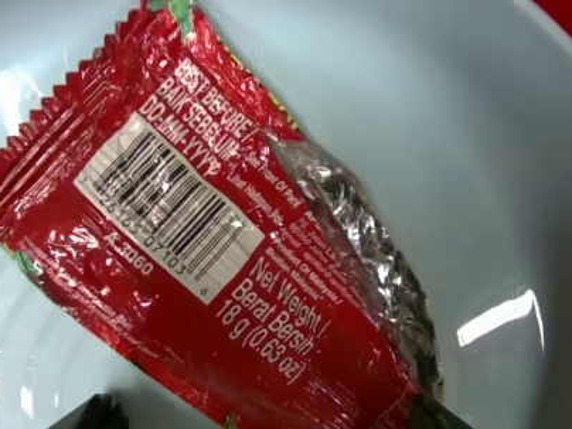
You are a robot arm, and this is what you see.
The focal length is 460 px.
Would the pale blue plate located at (492, 169) get closer to the centre if the camera's view shifted left?
No
Which way must the camera pan, right or left, for the pale blue plate located at (492, 169) to leave the frame without ever passing the middle?
Left
